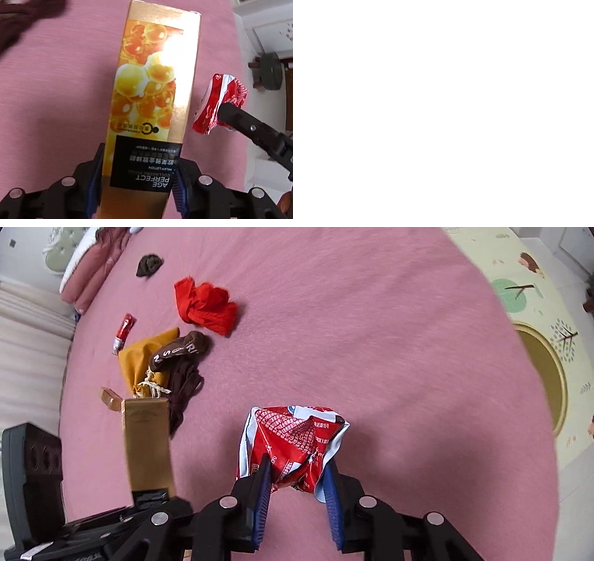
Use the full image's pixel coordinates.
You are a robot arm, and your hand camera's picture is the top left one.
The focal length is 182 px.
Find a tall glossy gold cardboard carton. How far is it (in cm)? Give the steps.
Pixel: (151, 106)
Edge pixels: (109, 113), (185, 127)
Size in pixels = √((185 − 109)² + (127 − 113)²) = 77 px
Actual size ≈ 3.6 cm
Distance from the camera = focal length × actual size / size in pixels = 182 × 3.6 / 77 = 8.5 cm
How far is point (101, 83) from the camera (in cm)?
18.8
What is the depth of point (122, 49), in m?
0.077
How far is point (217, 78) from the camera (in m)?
0.150
